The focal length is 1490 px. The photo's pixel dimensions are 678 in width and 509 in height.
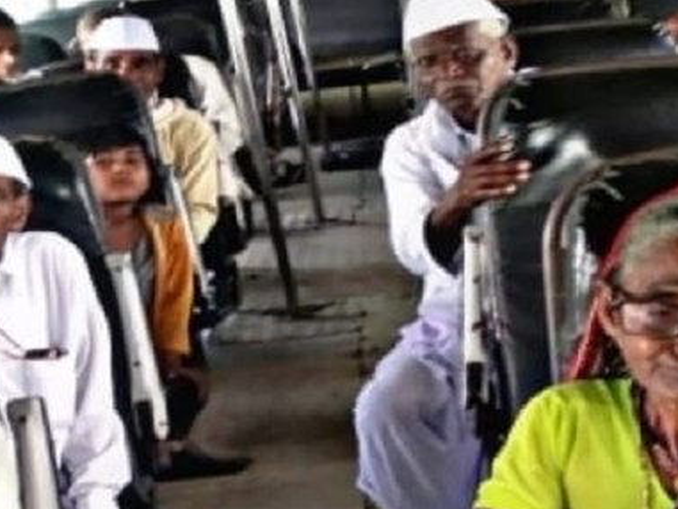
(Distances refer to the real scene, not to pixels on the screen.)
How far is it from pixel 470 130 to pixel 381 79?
961 centimetres

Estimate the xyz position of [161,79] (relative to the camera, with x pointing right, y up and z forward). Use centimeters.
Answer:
(-69, 68, 582)

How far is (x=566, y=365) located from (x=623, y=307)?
0.39 meters

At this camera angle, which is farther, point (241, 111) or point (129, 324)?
point (241, 111)

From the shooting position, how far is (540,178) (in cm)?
283

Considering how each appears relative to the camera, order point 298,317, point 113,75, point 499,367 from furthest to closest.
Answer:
point 298,317 → point 113,75 → point 499,367

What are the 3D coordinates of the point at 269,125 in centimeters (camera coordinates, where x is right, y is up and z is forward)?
(-47, 87, 1020)

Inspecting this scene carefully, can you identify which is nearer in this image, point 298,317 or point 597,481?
point 597,481

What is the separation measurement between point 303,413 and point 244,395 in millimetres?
356

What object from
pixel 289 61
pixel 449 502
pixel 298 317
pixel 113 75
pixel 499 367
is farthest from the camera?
pixel 289 61

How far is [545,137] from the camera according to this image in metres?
2.88

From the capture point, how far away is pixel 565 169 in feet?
9.32

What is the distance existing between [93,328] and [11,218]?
305mm

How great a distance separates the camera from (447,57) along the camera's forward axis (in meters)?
3.84

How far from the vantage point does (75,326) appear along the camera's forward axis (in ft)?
10.1

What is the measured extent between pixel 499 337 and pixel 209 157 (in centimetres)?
277

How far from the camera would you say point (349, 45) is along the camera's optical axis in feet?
41.2

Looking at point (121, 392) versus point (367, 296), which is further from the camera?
point (367, 296)

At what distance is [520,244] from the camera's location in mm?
2739

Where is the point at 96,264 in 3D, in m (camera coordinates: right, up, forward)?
(-0.55, -0.02, 3.37)

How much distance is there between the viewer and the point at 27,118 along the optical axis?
15.4ft

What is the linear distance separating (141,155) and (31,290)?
4.33ft

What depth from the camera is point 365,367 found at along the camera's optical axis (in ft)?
18.4
